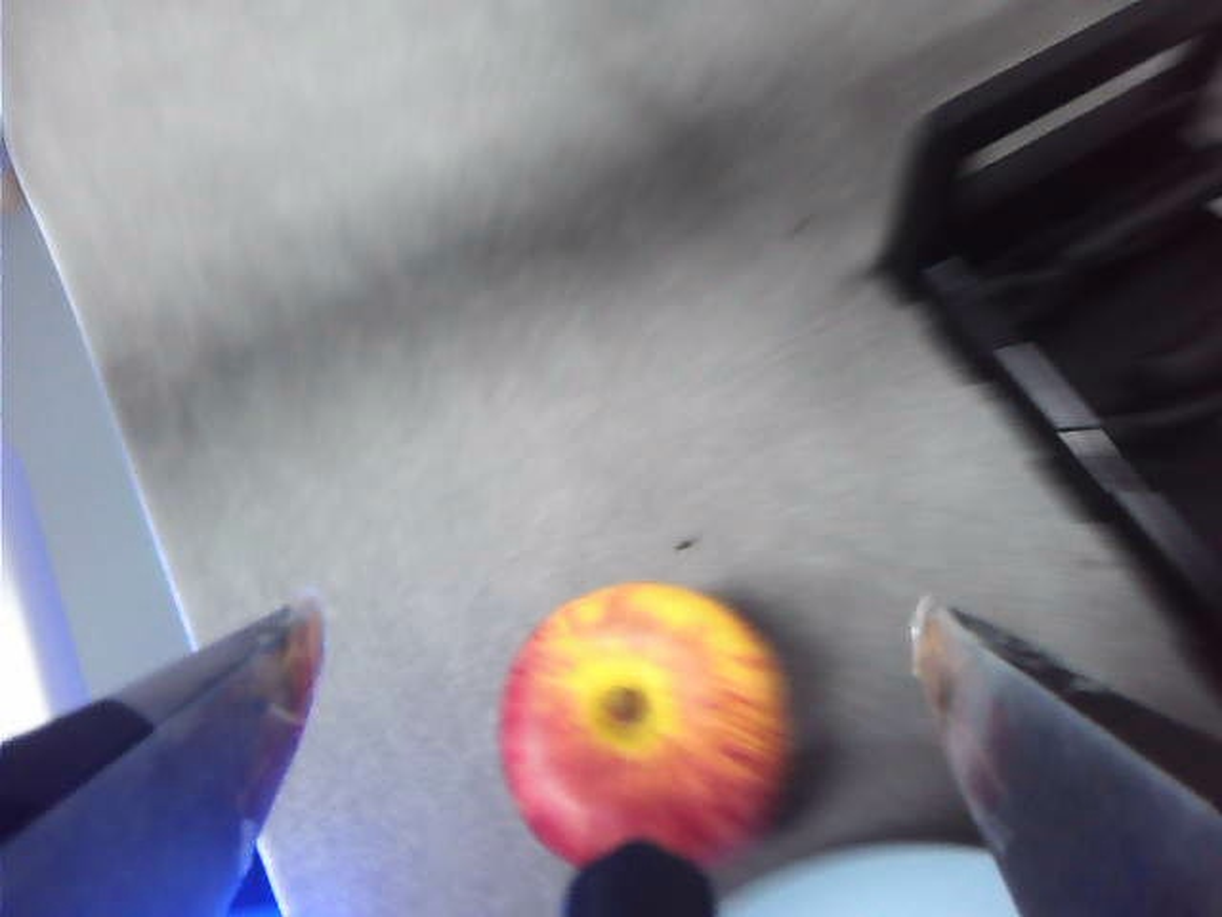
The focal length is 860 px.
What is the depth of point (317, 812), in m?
0.092
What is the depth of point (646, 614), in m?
0.229
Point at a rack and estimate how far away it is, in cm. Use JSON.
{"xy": [1091, 287], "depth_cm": 25.6}
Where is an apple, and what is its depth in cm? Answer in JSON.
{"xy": [648, 719], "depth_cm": 21.8}
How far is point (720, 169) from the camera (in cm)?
31.6
